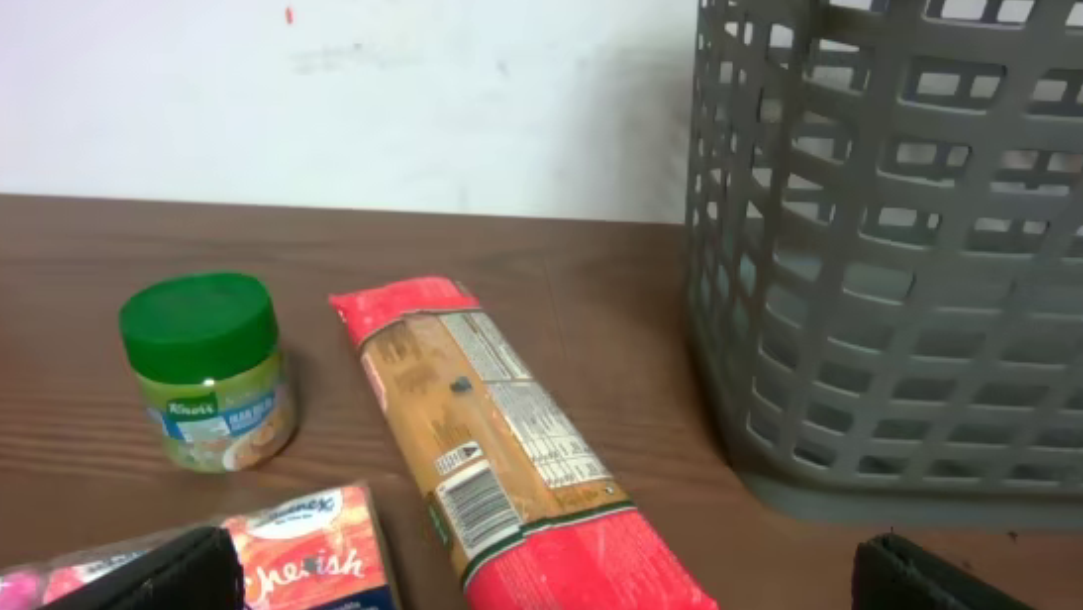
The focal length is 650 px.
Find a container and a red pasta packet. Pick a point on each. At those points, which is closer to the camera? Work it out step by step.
Container: pixel (196, 319), depth ~ 29.1 cm
Red pasta packet: pixel (589, 601), depth ~ 24.0 cm
Depths: 24.0 < 29.1
Answer: red pasta packet
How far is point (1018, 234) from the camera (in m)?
0.222
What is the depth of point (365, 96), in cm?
56.0
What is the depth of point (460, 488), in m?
0.287
